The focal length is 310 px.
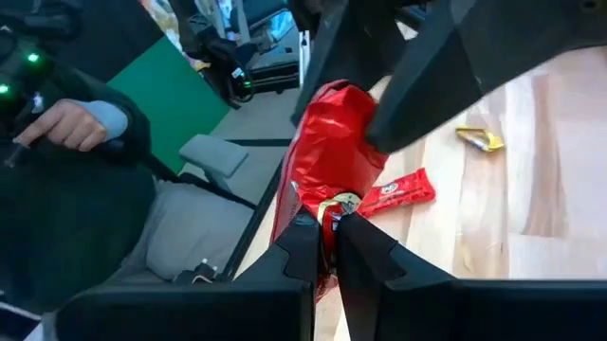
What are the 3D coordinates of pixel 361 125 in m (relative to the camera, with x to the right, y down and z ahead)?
(0.018, -0.014, 0.094)

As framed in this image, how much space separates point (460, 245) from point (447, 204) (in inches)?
1.96

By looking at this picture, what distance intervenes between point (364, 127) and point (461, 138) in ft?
1.078

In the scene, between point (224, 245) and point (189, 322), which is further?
point (224, 245)

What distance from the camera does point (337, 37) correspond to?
11.4cm

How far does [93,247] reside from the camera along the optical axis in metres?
0.631

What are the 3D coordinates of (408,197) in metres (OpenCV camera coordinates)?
(0.114, 0.029, 0.332)

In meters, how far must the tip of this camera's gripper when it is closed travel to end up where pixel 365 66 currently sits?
0.066

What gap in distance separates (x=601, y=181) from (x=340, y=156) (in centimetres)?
31.6

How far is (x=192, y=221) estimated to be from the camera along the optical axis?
2.257ft

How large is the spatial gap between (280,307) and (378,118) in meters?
0.062

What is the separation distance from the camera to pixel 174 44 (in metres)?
2.390

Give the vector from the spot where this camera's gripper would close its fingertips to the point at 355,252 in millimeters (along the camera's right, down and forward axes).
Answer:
(3, 2, -33)

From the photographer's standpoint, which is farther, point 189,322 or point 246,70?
point 246,70

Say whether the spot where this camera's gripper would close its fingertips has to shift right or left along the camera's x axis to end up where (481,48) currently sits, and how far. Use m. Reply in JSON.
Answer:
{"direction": "right", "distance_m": 0.038}

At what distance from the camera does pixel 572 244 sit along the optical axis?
25.1cm

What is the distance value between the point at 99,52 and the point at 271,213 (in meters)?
2.151

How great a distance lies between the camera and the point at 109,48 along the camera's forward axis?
2.010m

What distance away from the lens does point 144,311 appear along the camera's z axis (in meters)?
0.033

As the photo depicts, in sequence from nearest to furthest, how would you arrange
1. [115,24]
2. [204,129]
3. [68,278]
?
[68,278], [115,24], [204,129]

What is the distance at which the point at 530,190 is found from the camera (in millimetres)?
295

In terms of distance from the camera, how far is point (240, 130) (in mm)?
2588

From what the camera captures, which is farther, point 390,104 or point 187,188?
point 187,188

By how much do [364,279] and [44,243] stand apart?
698mm

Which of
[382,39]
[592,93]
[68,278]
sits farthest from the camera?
[68,278]

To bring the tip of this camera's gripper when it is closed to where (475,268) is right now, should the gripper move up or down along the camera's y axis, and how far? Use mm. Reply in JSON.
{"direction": "down", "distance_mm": 68}

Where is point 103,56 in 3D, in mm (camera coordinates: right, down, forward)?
(-1282, -739, 1979)
